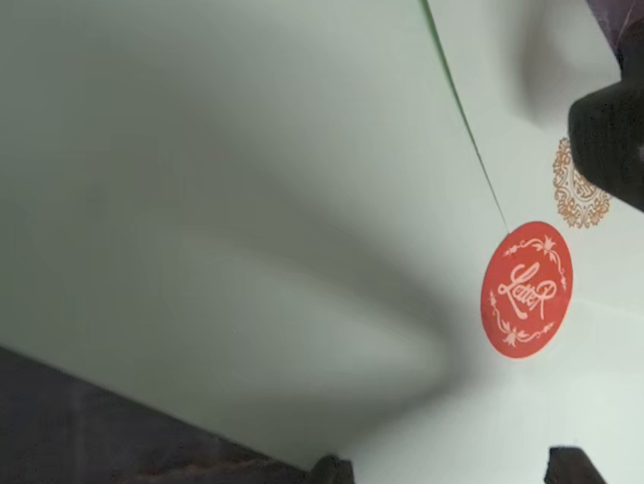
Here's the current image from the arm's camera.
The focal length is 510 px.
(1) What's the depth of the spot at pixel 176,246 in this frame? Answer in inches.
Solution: 3.2 inches
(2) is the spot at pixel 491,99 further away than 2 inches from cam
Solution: yes
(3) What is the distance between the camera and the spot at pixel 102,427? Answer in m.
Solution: 0.083 meters
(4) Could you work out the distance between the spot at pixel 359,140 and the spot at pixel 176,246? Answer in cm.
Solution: 3.2 centimeters
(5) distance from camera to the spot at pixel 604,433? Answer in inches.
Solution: 5.2 inches
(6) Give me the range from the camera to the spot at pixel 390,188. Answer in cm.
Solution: 9.2 centimeters
